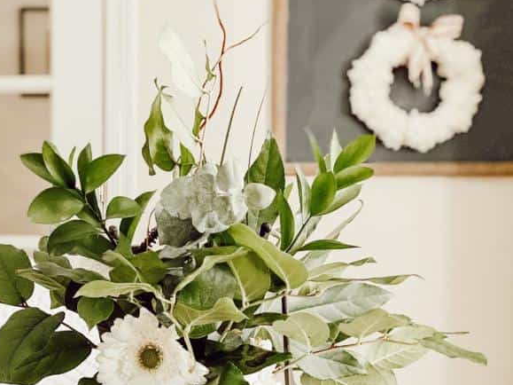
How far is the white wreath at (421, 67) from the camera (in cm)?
445.0
